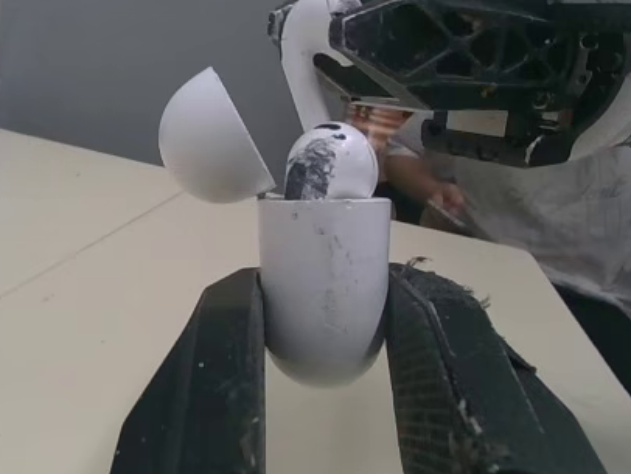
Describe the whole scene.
Two dark gripper fingers hold a white capsule-shaped container with its rounded lid tipped open and a small rounded object inside. Below and behind it is a pale table, with a black and white piece of machinery at the upper right. Part of a person can be seen behind the machinery, in front of a grey background.
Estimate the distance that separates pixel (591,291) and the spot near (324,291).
around 102.0 centimetres
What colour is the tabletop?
The tabletop is a pale cream colour.
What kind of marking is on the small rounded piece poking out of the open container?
A dark, scuffed-looking smudge
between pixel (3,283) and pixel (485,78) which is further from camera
pixel (3,283)
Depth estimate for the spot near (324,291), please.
around 8.7 centimetres
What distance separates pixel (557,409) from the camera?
around 6.6 centimetres
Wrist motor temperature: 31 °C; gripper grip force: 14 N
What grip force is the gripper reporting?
The gripper is reporting a grip force of 14 N.
